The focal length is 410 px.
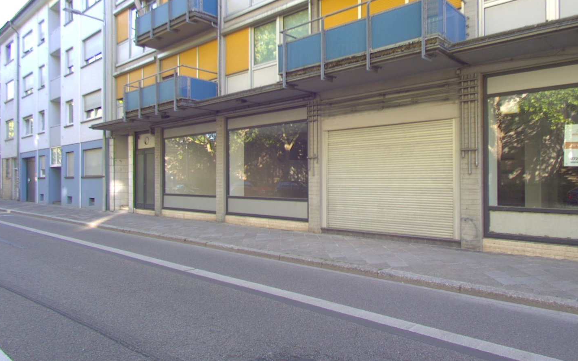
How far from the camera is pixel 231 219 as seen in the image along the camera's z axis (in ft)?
42.5

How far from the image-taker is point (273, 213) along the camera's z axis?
11.8 m

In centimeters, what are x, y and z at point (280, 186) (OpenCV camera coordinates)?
(-40, 29, 2077)

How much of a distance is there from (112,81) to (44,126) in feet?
36.4

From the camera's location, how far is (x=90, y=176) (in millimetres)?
20792

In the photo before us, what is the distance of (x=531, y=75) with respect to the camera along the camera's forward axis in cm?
713

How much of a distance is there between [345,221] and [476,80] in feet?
14.1

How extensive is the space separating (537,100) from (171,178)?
12.8 metres

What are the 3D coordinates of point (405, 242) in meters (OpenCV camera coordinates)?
(2.54, 1.31, 8.80)

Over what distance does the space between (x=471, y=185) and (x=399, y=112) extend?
2220mm

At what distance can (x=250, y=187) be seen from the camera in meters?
19.3

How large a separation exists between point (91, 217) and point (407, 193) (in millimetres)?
13557

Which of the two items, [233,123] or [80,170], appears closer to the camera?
[233,123]

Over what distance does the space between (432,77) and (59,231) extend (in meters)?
12.0

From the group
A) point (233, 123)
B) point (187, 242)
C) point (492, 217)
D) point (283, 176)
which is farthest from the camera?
point (283, 176)

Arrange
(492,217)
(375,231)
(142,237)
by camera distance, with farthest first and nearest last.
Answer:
(142,237) > (375,231) > (492,217)

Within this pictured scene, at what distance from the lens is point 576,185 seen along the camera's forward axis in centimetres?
1739

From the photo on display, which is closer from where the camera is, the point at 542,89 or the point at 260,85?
the point at 542,89

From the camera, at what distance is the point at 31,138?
2752cm

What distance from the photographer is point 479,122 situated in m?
7.67

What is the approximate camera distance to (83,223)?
50.9 feet

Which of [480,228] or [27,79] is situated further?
[27,79]

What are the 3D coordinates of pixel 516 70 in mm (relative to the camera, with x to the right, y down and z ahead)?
(4159, -1960, 7261)
